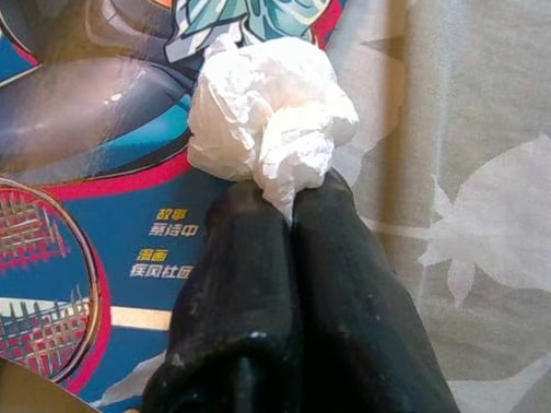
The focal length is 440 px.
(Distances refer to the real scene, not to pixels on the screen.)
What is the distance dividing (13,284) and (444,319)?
98mm

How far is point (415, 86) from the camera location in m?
0.103

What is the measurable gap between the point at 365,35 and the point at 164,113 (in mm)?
49

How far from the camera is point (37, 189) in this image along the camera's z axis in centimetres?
9.5

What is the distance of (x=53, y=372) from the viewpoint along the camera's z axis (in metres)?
0.094

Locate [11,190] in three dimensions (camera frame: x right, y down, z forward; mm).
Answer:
(-58, -3, 95)

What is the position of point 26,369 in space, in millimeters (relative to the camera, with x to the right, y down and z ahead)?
(-60, 40, 103)

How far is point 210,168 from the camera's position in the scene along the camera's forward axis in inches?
3.68

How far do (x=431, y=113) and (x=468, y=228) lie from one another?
2.9 cm

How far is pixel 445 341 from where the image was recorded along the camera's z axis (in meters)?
0.103

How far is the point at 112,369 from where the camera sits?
0.093 meters

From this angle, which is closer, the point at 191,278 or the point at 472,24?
the point at 191,278

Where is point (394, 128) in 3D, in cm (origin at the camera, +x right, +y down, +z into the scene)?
(2.7, -1.8, 10.1)

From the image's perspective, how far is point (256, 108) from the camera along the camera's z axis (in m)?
0.094

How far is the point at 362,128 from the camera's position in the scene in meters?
0.099

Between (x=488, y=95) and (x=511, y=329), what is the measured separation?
56 mm

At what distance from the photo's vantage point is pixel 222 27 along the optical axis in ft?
0.310

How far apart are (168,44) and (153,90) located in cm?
1.0
